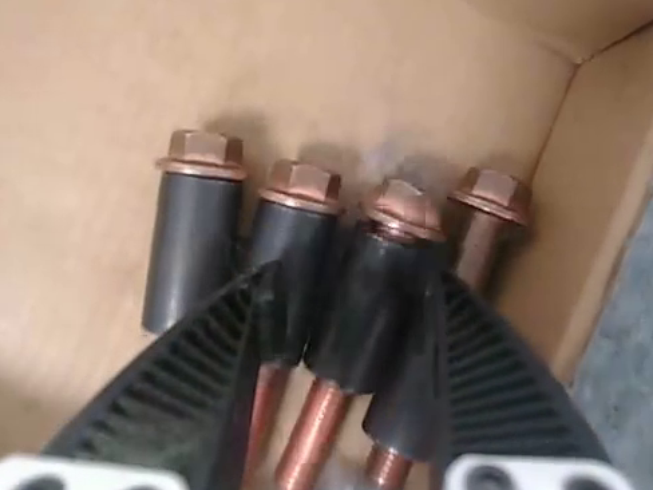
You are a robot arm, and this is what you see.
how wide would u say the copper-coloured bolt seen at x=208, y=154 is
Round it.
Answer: Best guess: 1 centimetre.
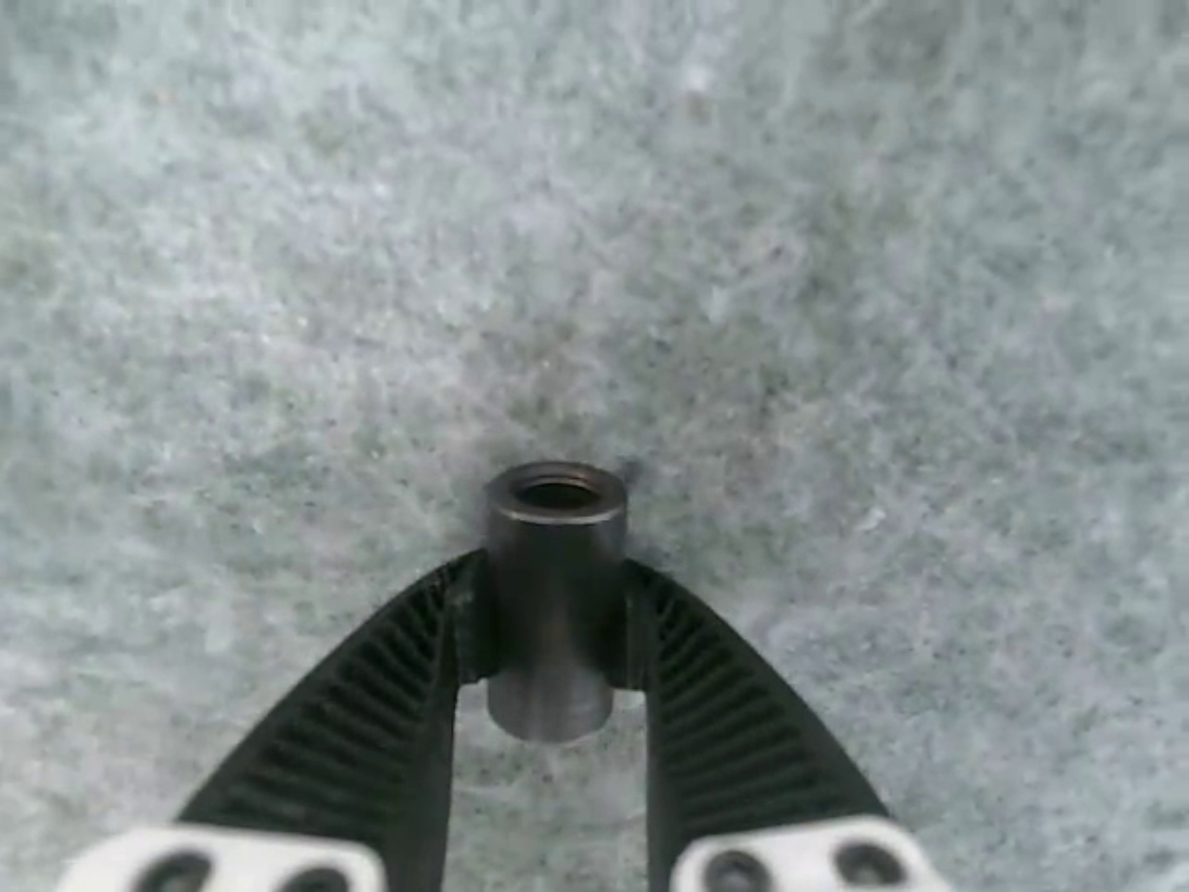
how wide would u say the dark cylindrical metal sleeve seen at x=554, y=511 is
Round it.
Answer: Best guess: 2 centimetres.
